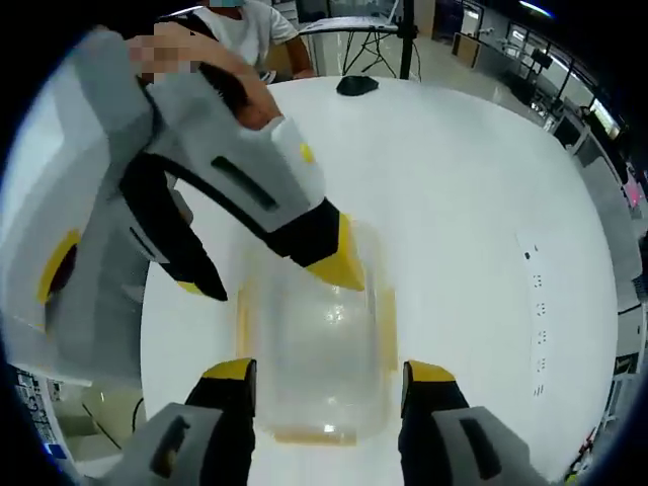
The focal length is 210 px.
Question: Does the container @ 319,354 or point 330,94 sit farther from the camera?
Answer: Point 330,94.

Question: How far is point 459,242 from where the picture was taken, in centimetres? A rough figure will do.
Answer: 23 centimetres.

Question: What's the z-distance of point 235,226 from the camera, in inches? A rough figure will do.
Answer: 10 inches.

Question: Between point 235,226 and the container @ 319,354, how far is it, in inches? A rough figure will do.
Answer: 8 inches.

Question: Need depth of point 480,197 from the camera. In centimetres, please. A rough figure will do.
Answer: 25 centimetres.

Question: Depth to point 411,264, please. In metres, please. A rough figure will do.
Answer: 0.23 metres.

